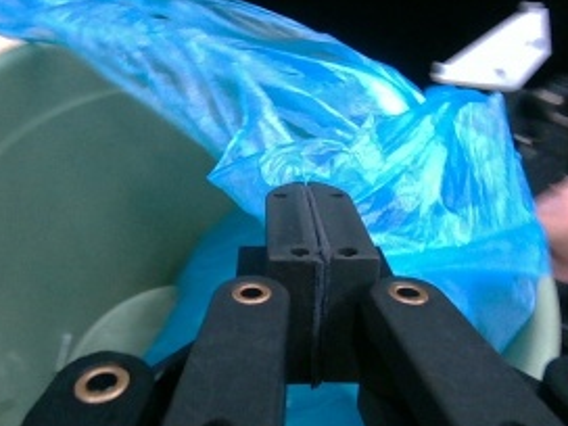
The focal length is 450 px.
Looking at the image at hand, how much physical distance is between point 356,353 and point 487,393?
0.03m

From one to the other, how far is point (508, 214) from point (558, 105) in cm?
16.3

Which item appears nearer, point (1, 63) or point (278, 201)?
point (278, 201)

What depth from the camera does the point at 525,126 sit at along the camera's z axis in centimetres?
27.7

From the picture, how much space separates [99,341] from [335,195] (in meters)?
0.20

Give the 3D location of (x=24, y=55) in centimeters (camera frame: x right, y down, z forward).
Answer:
(-11.0, -6.7, 18.4)

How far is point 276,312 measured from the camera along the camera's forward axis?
69 millimetres

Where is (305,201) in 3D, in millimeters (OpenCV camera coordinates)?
(5, -3, 111)

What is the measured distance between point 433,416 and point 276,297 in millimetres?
28

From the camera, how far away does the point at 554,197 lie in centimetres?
29.5

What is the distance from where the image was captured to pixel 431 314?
70mm

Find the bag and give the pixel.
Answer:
(320,113)

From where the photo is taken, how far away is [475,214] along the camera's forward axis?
0.16 metres

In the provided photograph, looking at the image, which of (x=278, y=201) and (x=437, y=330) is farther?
(x=278, y=201)

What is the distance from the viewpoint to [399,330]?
0.07 m

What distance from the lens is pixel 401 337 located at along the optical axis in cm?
6.5

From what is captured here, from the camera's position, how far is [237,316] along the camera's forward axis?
0.221ft
